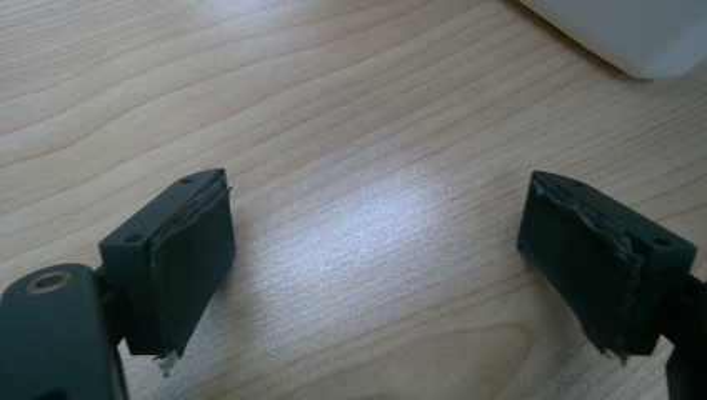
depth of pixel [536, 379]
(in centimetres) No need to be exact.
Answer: approx. 10 cm
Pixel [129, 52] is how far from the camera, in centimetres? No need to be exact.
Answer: approx. 14 cm
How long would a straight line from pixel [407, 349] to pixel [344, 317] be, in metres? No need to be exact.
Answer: approx. 0.02 m
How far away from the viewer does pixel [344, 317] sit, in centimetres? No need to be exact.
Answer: approx. 10 cm
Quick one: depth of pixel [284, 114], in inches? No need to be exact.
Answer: approx. 5 in
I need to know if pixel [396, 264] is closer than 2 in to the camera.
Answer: nope
